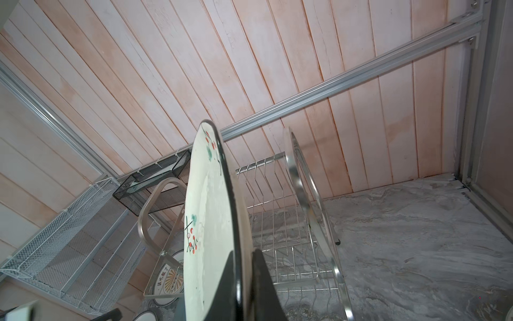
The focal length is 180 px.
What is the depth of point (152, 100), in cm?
61.1
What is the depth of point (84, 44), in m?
0.545
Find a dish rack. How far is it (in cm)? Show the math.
Position in the image: (79, 260)
Edge pixels: (53, 220), (119, 296)
Span in the image = √((119 − 53)² + (296 − 220)²) = 101 px
True span ≈ 32.9 cm
Depth = focal length × true span / span in the image = 180 × 32.9 / 101 = 58.6 cm
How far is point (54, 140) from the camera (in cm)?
68.4
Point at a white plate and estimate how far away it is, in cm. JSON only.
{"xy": [214, 209], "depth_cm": 17.1}
